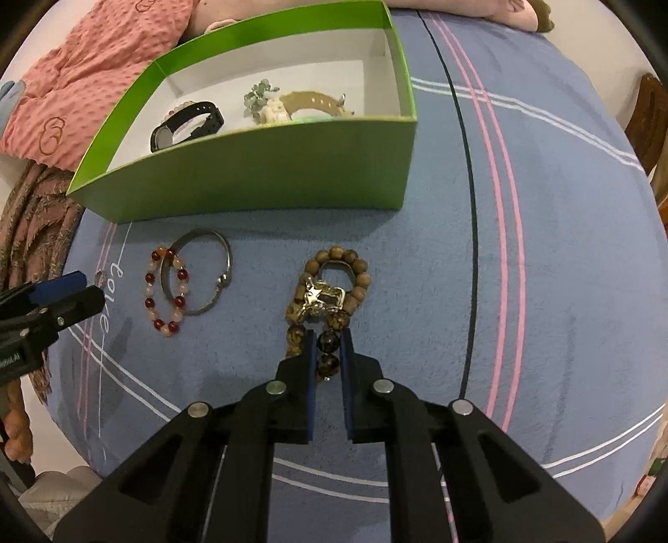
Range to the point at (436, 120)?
roughly 16.9 cm
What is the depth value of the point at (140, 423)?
roughly 13.9 cm
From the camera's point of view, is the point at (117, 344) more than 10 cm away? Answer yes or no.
yes
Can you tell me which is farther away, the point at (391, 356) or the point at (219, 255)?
the point at (219, 255)
